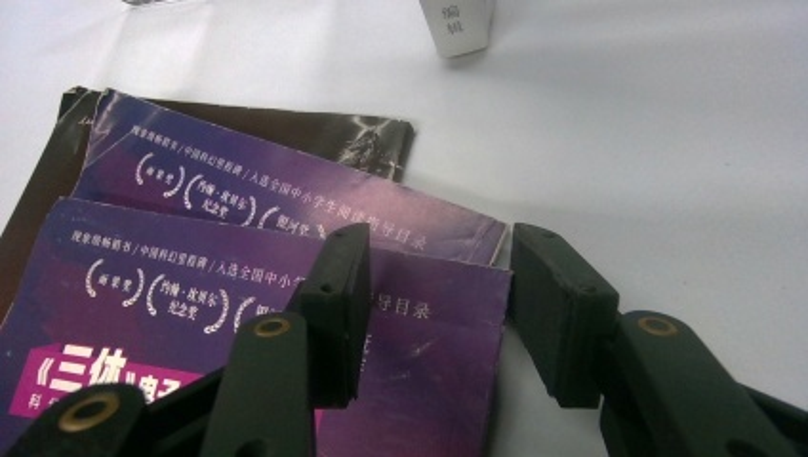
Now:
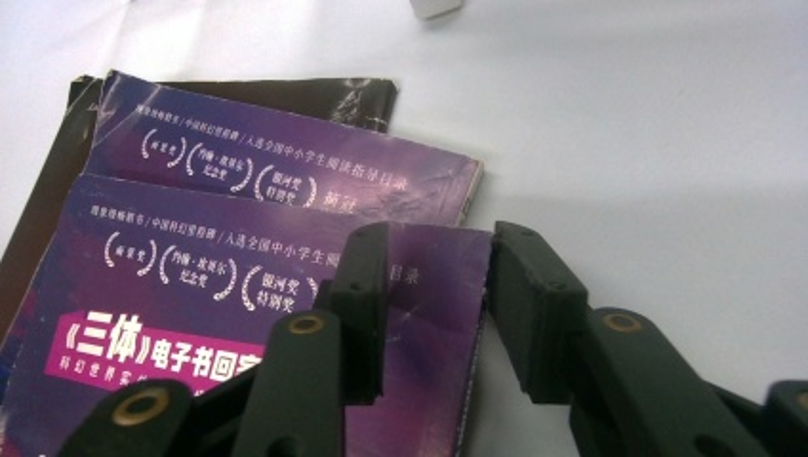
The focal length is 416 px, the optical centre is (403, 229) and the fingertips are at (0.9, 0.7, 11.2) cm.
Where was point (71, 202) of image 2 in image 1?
[50, 227]
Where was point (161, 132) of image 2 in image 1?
[158, 157]
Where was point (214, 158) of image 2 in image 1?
[214, 193]
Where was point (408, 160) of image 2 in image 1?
[427, 216]
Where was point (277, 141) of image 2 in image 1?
[283, 181]
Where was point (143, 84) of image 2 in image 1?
[142, 105]
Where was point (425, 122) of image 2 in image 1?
[445, 173]
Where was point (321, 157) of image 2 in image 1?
[331, 203]
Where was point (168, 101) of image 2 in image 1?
[167, 125]
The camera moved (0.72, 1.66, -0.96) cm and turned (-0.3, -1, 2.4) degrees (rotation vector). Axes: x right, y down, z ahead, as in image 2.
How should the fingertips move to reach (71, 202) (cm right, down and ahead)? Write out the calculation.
In image 1: (50, 227)
Lens distortion: small
With the camera's turn undone = (50, 227) rotated by (0.3, 1, -2.4) degrees = (63, 239)
Shift in y = 239 - 202 = 37 px
Pixels from centre = 239 - 229 = 10 px
Depth = (focal length * move down - pixels from centre * move ahead) / shift = (416 * 1.66 - 10 * (-0.96)) / 37 = (690.56 - (-9.6)) / 37 = 700.16 / 37 = 18.9 cm
Right of the camera: about -15.3 cm
Down from the camera: about -1.2 cm
Offset = (right, down, depth) - fingertips = (-15.3, -1.2, 18.9) - (0.9, 0.7, 11.2) = (-16.2, -1.9, 7.7) cm
Is that point where the fingertips would close? no
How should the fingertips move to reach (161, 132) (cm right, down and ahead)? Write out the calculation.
In image 1: (158, 157)
Lens distortion: small
With the camera's turn undone = (158, 157) rotated by (0.3, 1, -2.4) degrees = (165, 166)
Shift in y = 166 - 132 = 34 px
Pixels from centre = 166 - 229 = -63 px
Depth = (focal length * move down - pixels from centre * move ahead) / shift = (416 * 1.66 - (-63) * (-0.96)) / 34 = (690.56 - 60.48) / 34 = 630.08 / 34 = 18.5 cm
Right of the camera: about -10.9 cm
Down from the camera: about -4.4 cm
Offset = (right, down, depth) - fingertips = (-10.9, -4.4, 18.5) - (0.9, 0.7, 11.2) = (-11.8, -5.1, 7.3) cm
Is that point where the fingertips would close? no
